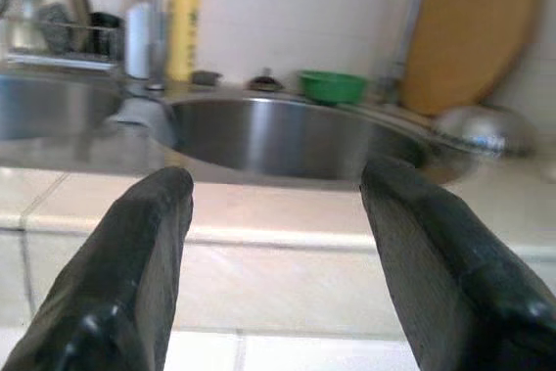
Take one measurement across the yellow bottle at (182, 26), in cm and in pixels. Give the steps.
Physical size ≈ 5.0 cm
Edge pixels: (169, 24), (196, 28)
Apparent size = √((196 - 169)² + (28 - 24)²) = 27 px
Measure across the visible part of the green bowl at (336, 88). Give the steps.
Physical size ≈ 11.4 cm
Edge pixels: (301, 84), (363, 92)
Apparent size = √((363 - 301)² + (92 - 84)²) = 63 px
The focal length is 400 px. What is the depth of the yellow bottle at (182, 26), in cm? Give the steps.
Depth = focal length · physical size / apparent size = 400 · 5.0 / 27 = 74.1 cm
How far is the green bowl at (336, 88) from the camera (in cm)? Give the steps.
Depth = focal length · physical size / apparent size = 400 · 11.4 / 63 = 72.4 cm
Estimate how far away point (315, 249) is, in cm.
24.7
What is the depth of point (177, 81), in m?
0.74
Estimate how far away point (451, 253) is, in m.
0.06
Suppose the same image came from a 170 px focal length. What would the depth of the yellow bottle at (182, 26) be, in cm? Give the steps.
Depth = focal length · physical size / apparent size = 170 · 5.0 / 27 = 31.5 cm
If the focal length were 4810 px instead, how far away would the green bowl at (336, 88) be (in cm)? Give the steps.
Depth = focal length · physical size / apparent size = 4810 · 11.4 / 63 = 870.4 cm
